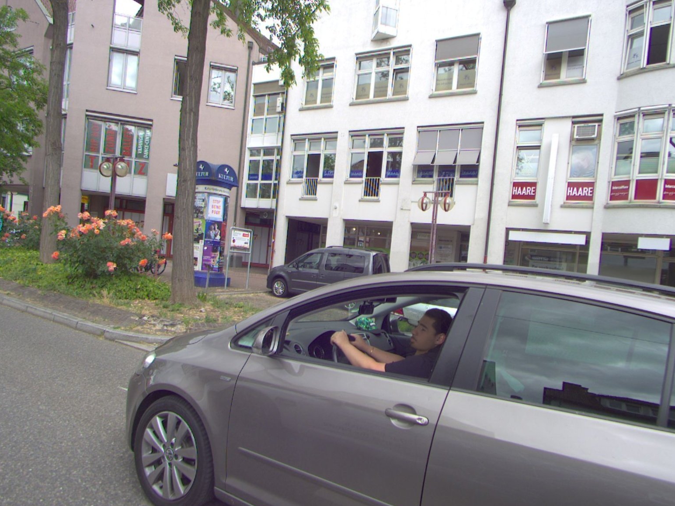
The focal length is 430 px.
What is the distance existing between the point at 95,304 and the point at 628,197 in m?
15.4

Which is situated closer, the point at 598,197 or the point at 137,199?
the point at 598,197

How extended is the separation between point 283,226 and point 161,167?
7948 mm

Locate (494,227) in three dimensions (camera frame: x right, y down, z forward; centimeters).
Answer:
(591, -94, 1622)

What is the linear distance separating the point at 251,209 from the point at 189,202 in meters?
16.5

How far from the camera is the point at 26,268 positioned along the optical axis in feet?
33.7

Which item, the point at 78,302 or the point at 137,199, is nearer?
the point at 78,302

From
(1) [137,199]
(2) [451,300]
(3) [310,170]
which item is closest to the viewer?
(2) [451,300]

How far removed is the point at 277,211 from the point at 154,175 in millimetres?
7550

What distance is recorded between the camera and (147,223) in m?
23.5

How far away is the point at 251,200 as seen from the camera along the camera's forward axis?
23.9m

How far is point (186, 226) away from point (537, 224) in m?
12.3

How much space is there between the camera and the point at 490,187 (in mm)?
16408

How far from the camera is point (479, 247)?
16457 mm

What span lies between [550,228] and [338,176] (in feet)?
29.9

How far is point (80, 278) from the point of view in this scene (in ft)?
30.9

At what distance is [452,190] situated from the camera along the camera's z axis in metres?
18.5

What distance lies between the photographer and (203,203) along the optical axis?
1485 centimetres

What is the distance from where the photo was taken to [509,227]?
16003mm

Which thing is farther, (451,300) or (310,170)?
(310,170)

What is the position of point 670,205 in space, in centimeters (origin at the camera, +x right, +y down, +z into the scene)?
(1018, -140, 1314)

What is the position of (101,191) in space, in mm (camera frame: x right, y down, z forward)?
(-12570, -3175, 23246)

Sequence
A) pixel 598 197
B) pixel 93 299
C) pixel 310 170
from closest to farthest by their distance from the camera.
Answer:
pixel 93 299 < pixel 598 197 < pixel 310 170
